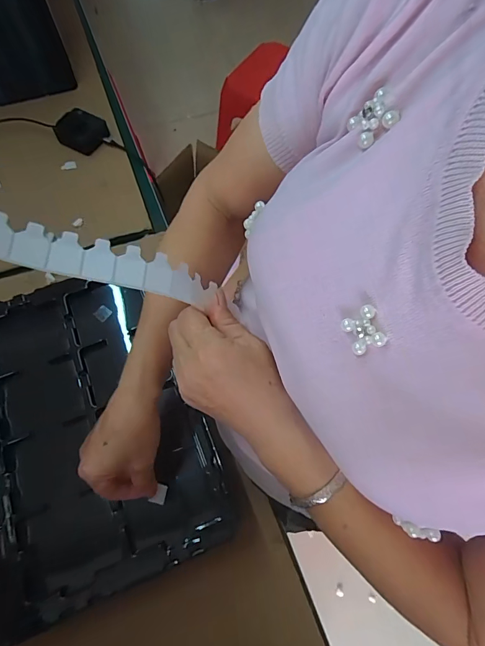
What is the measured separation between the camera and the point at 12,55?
0.847 meters

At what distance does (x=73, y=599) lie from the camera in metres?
0.376

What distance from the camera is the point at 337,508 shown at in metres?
0.277

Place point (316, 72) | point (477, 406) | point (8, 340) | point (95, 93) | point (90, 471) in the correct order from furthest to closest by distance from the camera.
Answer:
point (95, 93), point (8, 340), point (90, 471), point (316, 72), point (477, 406)

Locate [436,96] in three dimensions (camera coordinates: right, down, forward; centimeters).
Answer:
(8.6, -10.0, 16.8)

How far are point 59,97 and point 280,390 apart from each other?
86.7 cm

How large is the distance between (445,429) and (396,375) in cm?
3.3

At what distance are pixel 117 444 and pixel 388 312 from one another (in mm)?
246

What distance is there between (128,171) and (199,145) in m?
0.408

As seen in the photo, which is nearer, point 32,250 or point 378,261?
point 378,261

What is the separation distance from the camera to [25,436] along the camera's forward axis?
1.436ft

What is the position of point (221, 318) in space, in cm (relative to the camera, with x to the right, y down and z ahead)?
(-1.6, -0.4, 29.8)

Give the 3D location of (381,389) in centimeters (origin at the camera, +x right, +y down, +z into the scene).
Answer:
(7.5, 3.6, 20.6)

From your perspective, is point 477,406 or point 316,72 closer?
point 477,406

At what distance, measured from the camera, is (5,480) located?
0.420 metres

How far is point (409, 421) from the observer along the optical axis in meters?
0.194

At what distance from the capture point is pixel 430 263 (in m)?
0.166

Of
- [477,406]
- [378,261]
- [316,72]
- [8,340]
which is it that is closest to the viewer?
[477,406]

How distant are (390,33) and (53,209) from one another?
0.753 meters

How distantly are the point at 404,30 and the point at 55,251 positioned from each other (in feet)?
0.737

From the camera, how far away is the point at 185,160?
1104mm

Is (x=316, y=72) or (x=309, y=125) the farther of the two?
(x=309, y=125)

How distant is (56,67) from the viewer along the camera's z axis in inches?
36.34
